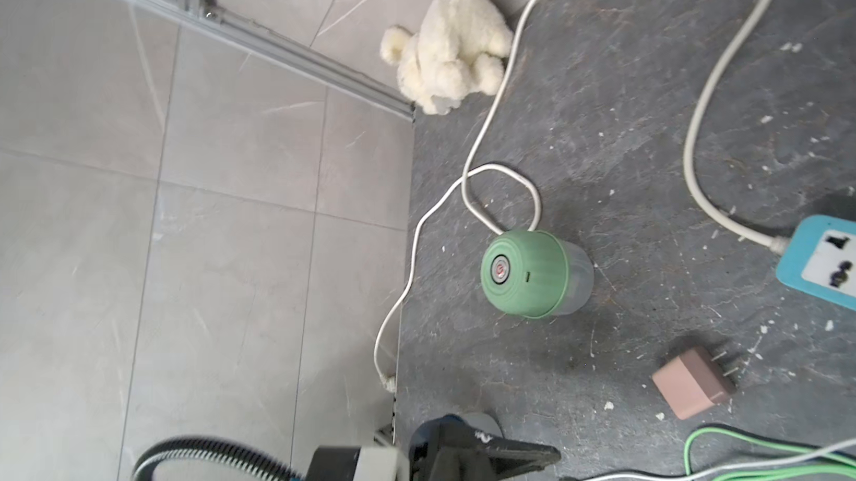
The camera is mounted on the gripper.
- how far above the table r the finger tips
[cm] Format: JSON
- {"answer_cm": 29.5}
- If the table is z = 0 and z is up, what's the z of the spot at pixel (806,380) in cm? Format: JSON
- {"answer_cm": 0.0}
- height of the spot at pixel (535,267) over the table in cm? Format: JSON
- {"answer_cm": 10.4}
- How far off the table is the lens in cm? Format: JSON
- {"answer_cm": 35.9}
